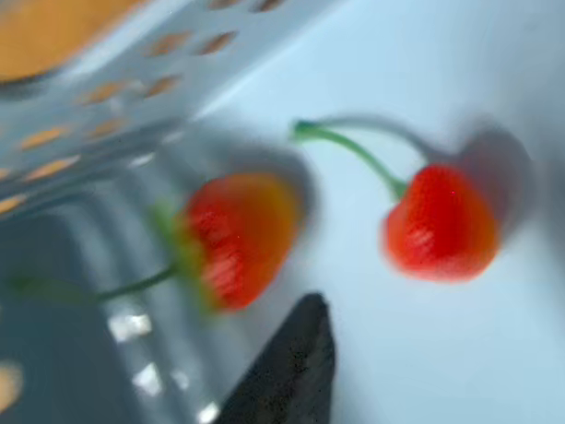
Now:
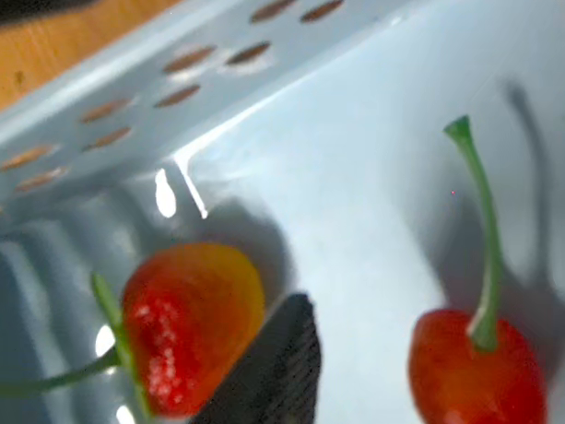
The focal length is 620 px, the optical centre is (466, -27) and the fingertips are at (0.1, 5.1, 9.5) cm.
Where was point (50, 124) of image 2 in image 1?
[126, 56]
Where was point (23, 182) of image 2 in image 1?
[96, 127]
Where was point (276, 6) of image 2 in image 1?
out of view
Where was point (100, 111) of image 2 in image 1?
[163, 44]
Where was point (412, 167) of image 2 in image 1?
[408, 88]
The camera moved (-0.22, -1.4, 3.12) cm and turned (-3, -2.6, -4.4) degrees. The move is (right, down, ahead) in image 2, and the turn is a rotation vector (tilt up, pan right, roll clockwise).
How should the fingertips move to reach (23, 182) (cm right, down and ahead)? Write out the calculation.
In image 1: (96, 127)
Lens distortion: small
Without the rotation = (96, 127) rotated by (3, 2.6, 4.4) degrees = (128, 63)
Shift in y = 63 - 182 = -119 px
Pixels from centre = 63 - (-27) = 90 px
Depth = (focal length * move down - pixels from centre * move ahead) / shift = (620 * (-1.4) - 90 * 3.12) / (-119) = (-868 - 280.8) / (-119) = -1148.8 / (-119) = 9.7 cm
Right of the camera ~ -6.9 cm
Down from the camera ~ 3.1 cm
Offset = (right, down, depth) - fingertips = (-6.9, 3.1, 9.7) - (0.1, 5.1, 9.5) = (-7.0, -2.0, 0.2) cm
Between the fingers? no
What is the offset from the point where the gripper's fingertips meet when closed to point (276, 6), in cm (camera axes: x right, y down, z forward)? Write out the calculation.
In image 1: out of view, so can't triangulate
Depth ~ 9.0 cm
Right of the camera = (x - centre x) * depth / focal length = (276 - 466) * 9.0 / 620 = -2.8 cm
Down from the camera = (y - centre y) * depth / focal length = (6 - (-27)) * 9.0 / 620 = 0.5 cm
Offset = (right, down, depth) - fingertips = (-2.8, 0.5, 9.0) - (0.1, 5.1, 9.5) = (-2.9, -4.6, -0.5) cm
Between the fingers? no
